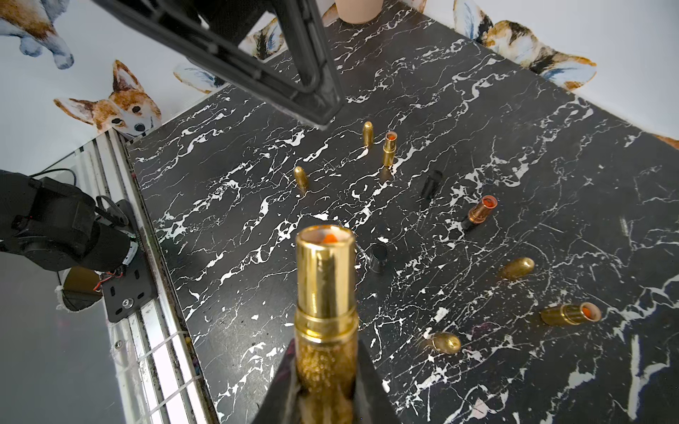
**Distance, please: fingertips to the gold lipstick at (326, 317). A rough figure will do.**
about 38 mm

